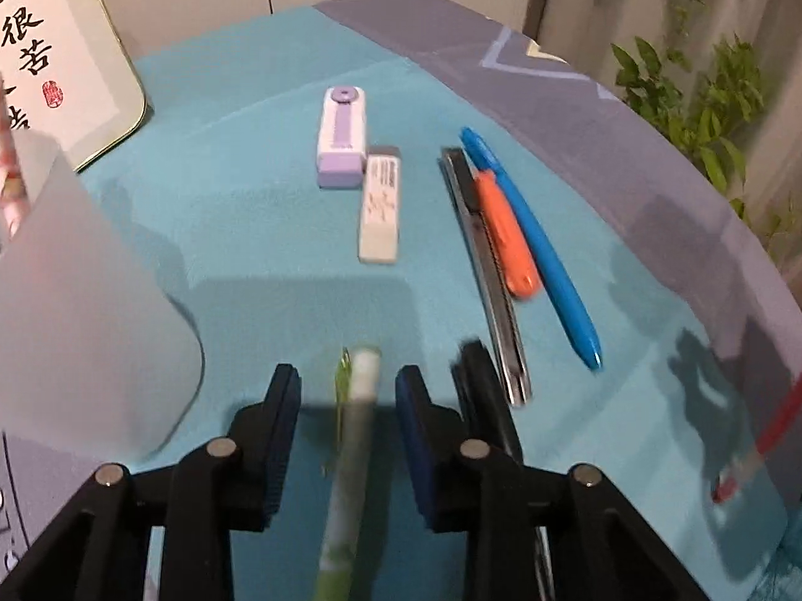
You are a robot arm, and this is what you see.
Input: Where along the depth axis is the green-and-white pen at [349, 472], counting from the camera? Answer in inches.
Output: Depth: 4.4 inches.
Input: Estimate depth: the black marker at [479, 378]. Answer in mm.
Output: 120 millimeters.
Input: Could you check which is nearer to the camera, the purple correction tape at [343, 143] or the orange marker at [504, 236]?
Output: The orange marker.
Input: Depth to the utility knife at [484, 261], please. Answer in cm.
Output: It's roughly 14.7 centimeters from the lens.
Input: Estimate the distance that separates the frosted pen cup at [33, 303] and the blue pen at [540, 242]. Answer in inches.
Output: My estimate is 6.8 inches.
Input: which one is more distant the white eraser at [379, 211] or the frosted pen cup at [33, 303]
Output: The white eraser is more distant.
